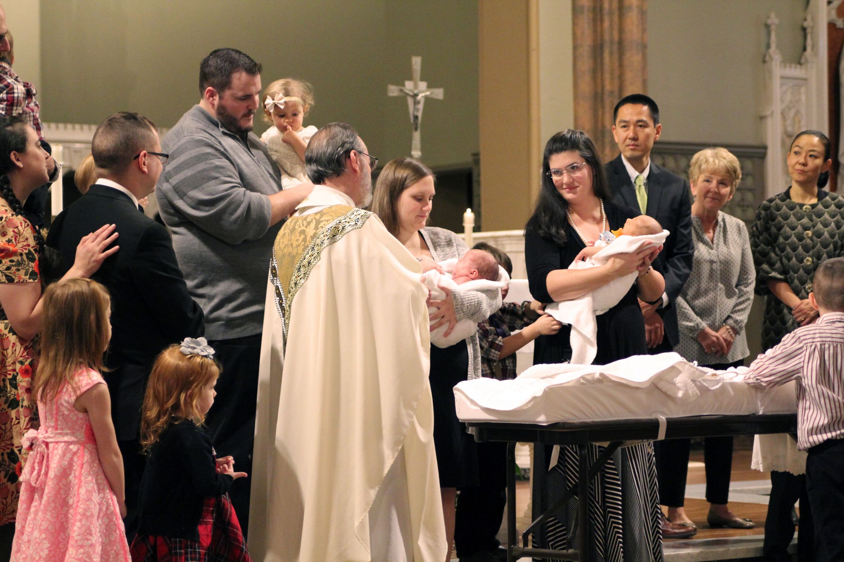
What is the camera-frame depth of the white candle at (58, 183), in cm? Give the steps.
Edges: (57, 144), (56, 215)
Physical size parallel to the image plane ≈ 35.2 cm
Size in the image = sqrt((57 - 56)^2 + (215 - 144)^2) = 71 px
Focal length ≈ 1980 px
Distance = focal length * physical size / size in the image = 1980 * 35.2 / 71 = 981.6 cm
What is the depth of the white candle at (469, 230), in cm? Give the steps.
Edges: (471, 208), (469, 248)
Physical size parallel to the image plane ≈ 21.9 cm
Size in the image = sqrt((471 - 469)^2 + (248 - 208)^2) = 40 px
Distance = focal length * physical size / size in the image = 1980 * 21.9 / 40 = 1084.0 cm
